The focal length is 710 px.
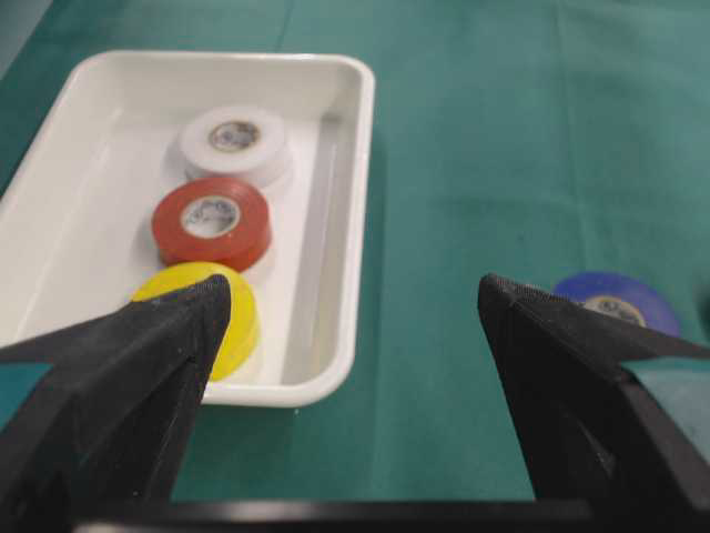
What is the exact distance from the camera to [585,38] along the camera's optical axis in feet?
1.99

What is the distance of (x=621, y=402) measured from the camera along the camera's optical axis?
9.6 centimetres

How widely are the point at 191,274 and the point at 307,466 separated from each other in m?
0.13

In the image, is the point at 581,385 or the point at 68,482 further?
the point at 581,385

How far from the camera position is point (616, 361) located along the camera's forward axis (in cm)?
10.4

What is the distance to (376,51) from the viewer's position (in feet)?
1.95

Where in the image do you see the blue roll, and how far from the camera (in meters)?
(621, 303), 0.407 meters

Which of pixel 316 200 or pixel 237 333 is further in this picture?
pixel 316 200

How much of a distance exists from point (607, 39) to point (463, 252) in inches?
11.10

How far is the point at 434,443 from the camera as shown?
36.7cm

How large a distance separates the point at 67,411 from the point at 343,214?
0.35 meters

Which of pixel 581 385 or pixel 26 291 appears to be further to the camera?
pixel 26 291

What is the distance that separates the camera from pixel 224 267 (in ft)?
1.37

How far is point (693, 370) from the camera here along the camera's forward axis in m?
0.10

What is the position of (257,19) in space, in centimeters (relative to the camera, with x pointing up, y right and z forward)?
(21.8, -7.8, 63.2)

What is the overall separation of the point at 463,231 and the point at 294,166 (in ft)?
0.43

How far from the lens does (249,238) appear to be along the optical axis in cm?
43.6

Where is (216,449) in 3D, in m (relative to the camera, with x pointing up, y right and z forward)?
(-0.097, -0.066, 0.367)
